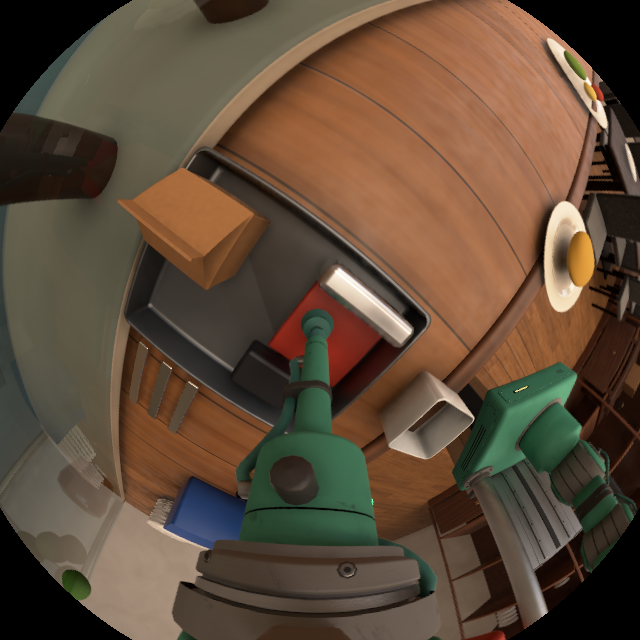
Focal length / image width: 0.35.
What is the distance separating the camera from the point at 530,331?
1279mm

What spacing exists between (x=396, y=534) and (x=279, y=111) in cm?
559.4

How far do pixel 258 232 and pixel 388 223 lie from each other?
0.12m

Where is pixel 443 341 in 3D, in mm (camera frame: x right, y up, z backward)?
(152, -26, -245)

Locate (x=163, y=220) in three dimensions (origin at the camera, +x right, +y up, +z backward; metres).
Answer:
(-0.099, 0.063, -0.107)

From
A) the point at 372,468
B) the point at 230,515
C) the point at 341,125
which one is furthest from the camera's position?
the point at 372,468

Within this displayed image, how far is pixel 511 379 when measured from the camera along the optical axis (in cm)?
144.2

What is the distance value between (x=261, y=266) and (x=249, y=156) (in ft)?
0.39

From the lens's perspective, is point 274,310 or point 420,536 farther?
point 420,536

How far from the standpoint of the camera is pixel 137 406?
0.30m

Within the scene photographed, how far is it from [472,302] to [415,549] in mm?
5655

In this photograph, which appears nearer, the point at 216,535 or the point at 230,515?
the point at 216,535

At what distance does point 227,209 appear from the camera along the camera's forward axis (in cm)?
13.0

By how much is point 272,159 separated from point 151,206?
128mm

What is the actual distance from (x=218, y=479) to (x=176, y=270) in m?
0.44

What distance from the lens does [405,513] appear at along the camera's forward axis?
7.726 ft

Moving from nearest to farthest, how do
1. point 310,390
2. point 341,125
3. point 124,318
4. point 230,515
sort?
point 310,390 → point 341,125 → point 124,318 → point 230,515

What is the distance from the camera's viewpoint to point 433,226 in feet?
0.65

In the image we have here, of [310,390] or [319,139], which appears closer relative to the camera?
[310,390]

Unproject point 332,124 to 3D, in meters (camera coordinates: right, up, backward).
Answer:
(0.013, 0.195, -0.163)

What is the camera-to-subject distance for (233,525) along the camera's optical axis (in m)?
0.32

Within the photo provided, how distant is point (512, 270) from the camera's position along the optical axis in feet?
0.69

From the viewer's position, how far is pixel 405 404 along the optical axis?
243 mm
